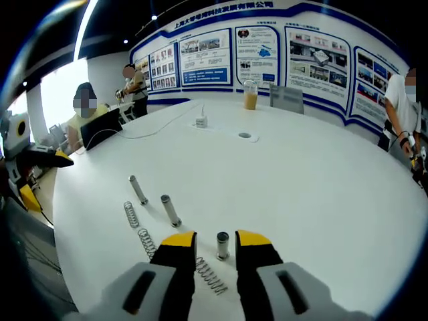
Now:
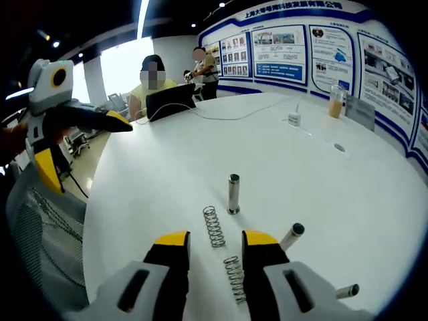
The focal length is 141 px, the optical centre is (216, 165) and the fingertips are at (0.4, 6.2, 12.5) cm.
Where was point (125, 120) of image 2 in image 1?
[68, 156]
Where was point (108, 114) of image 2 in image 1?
[56, 154]
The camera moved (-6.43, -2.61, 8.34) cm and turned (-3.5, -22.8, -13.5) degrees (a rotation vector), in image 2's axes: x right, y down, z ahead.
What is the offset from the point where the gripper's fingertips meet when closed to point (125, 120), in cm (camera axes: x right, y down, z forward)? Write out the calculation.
In image 1: (68, 156)
Lens distortion: too large to triangulate
Depth ~ 16.0 cm
Right of the camera ~ -12.8 cm
Down from the camera ~ -6.4 cm
From the fingertips = (right, down, depth) - fingertips = (-12.8, -6.4, 16.0) - (0.4, 6.2, 12.5) = (-13.2, -12.6, 3.5) cm
Between the fingers? no
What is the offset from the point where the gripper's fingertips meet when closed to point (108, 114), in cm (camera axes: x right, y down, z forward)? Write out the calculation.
In image 1: (56, 154)
Lens distortion: too large to triangulate
Depth ~ 14.0 cm
Right of the camera ~ -14.6 cm
Down from the camera ~ -6.9 cm
From the fingertips = (right, down, depth) - fingertips = (-14.6, -6.9, 14.0) - (0.4, 6.2, 12.5) = (-15.0, -13.1, 1.5) cm
Between the fingers? no
